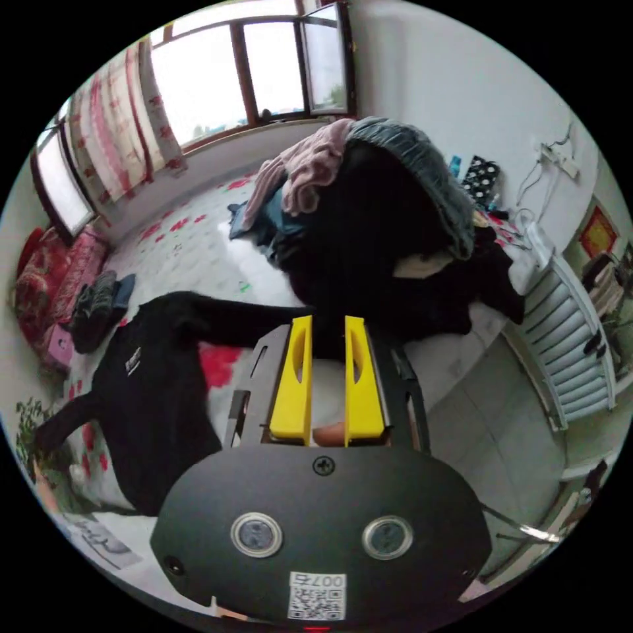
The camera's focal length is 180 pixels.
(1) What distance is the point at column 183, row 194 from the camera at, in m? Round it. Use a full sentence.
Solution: Relative to the camera, the point at column 183, row 194 sits at a depth of 1.18 m.
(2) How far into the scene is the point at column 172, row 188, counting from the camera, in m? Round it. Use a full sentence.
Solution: The point at column 172, row 188 sits 1.07 m from the camera.
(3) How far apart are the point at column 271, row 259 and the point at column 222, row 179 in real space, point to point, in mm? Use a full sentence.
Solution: The point at column 222, row 179 lies at a distance from the point at column 271, row 259 of about 1432 mm.
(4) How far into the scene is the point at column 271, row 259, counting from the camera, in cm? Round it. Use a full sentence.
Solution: The estimated depth of the point at column 271, row 259 from the camera is 62 cm.
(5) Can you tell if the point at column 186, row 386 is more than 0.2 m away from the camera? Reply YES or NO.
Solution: YES.
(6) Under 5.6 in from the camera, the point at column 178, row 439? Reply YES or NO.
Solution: NO.
